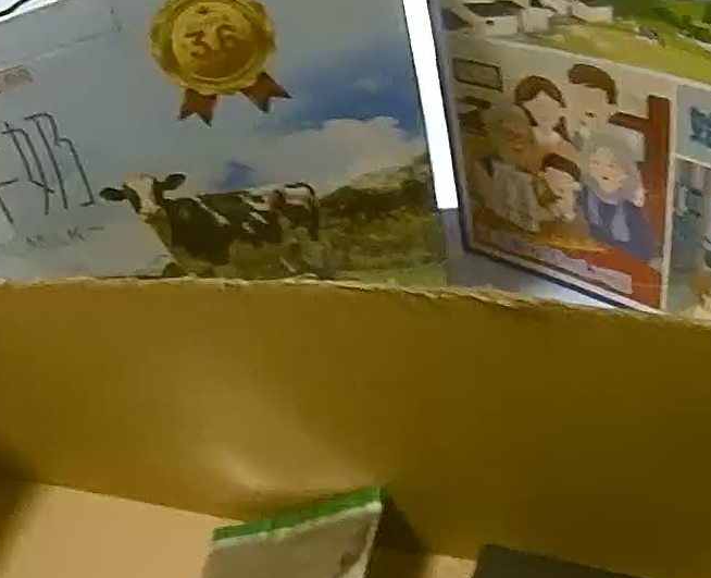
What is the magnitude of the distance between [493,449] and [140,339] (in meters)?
0.116

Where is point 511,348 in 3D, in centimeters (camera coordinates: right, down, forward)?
(4.0, 1.5, 20.9)

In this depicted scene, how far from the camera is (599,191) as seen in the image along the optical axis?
34.3 cm

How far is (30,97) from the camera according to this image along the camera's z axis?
1.003ft

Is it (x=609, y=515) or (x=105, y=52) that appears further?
(x=105, y=52)

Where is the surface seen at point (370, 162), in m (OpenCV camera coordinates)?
(0.006, -0.052, 0.329)

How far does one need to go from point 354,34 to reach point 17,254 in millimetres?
183

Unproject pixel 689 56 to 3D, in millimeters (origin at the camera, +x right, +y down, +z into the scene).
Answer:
(121, -91, 276)

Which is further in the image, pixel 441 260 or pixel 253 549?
pixel 441 260

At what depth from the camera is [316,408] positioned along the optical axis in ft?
0.826

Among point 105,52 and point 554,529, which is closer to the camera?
point 554,529

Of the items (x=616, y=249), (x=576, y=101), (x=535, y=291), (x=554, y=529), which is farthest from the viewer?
(x=535, y=291)

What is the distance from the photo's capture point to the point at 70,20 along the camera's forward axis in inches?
11.27

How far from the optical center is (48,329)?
0.267 m

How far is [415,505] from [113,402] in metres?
0.115

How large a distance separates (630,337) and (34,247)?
0.269 meters

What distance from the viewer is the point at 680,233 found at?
325 mm

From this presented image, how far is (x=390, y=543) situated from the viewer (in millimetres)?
290

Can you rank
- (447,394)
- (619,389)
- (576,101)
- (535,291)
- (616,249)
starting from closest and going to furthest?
(619,389)
(447,394)
(576,101)
(616,249)
(535,291)

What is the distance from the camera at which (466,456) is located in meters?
0.243

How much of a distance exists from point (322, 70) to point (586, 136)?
0.113 metres

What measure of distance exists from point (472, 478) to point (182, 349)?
0.100 metres

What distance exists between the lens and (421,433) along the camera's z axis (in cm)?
24.3
